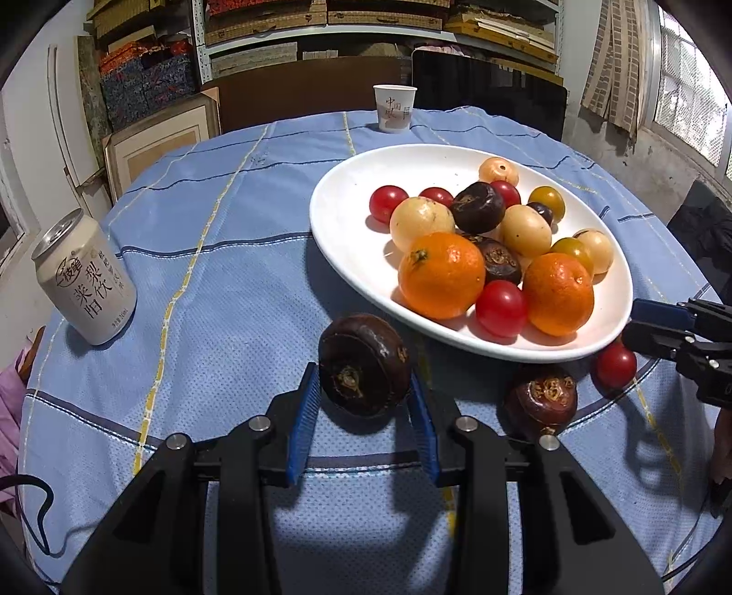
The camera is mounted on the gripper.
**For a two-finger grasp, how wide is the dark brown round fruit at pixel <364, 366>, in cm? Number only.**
3.8

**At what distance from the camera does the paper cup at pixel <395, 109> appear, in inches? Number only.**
14.8

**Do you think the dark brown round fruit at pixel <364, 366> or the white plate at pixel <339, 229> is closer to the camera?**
dark brown round fruit

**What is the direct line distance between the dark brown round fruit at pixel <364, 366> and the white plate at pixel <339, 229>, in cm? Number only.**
10.7

